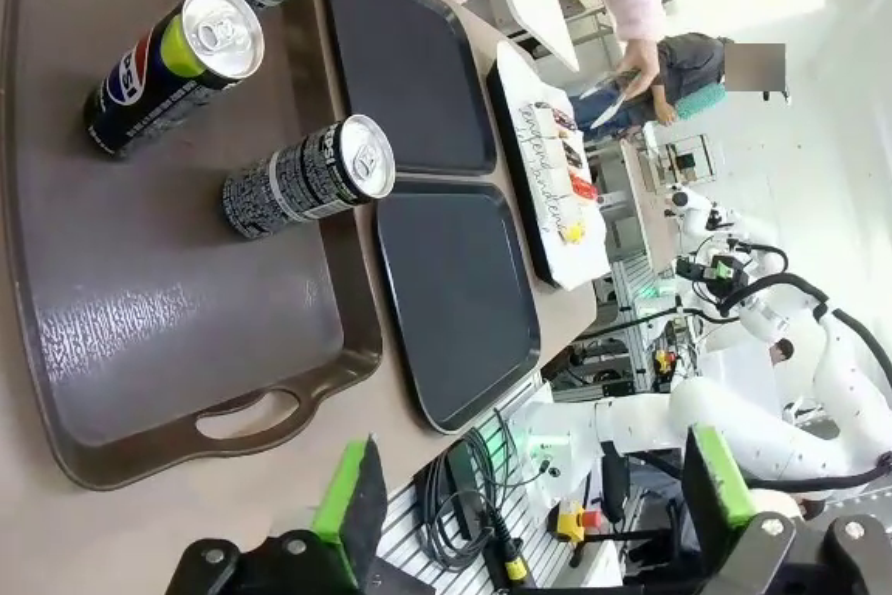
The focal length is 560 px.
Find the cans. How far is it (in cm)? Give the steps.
Position in the image: (305, 180)
Edge pixels: (294, 144), (320, 219)
Apparent span = √((320 - 294)² + (219 - 144)²) = 79 px
Physical span ≈ 4.8 cm
Depth = focal length × physical span / apparent span = 560 × 4.8 / 79 = 34.0 cm
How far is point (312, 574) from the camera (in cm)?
9.7
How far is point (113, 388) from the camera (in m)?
0.26
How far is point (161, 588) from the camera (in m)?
0.24
